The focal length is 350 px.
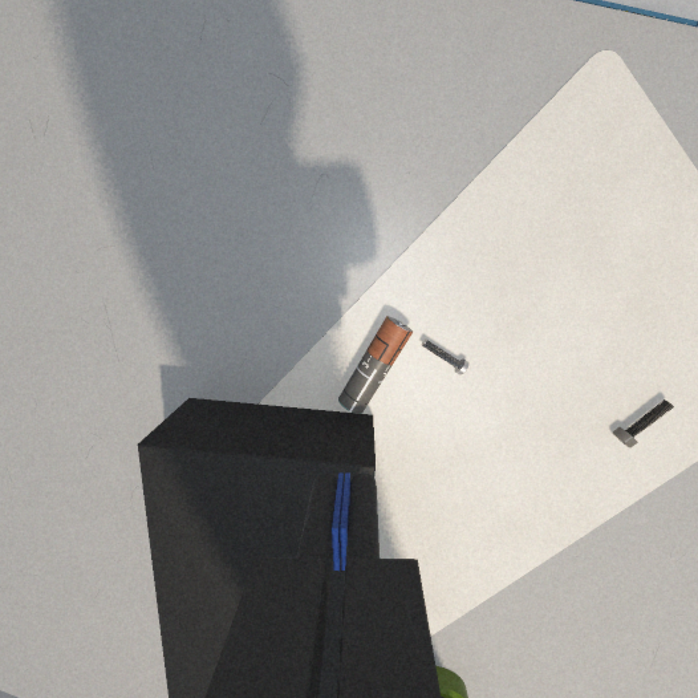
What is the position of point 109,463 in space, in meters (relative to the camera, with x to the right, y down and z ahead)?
(-0.198, 0.096, 0.291)

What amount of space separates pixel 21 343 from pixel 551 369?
0.390 metres

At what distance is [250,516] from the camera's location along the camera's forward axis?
0.219 m

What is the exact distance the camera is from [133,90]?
8.30 inches

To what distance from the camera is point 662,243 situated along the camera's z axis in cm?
22.1

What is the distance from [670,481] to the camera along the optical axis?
10.78 inches

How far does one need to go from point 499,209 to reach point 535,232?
29 millimetres

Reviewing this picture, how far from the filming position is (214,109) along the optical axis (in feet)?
0.694

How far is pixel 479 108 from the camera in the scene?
20.5cm

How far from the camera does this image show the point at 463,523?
0.963 feet

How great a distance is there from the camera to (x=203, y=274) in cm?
24.1

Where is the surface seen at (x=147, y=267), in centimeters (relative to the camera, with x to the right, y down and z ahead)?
(-13.7, -5.5, 24.1)

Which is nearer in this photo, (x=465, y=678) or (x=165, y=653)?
(x=165, y=653)

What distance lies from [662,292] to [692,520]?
20.8 cm

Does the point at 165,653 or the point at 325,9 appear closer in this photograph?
the point at 325,9

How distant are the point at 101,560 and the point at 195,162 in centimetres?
35.6

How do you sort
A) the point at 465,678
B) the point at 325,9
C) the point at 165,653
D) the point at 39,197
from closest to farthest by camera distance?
1. the point at 325,9
2. the point at 39,197
3. the point at 165,653
4. the point at 465,678
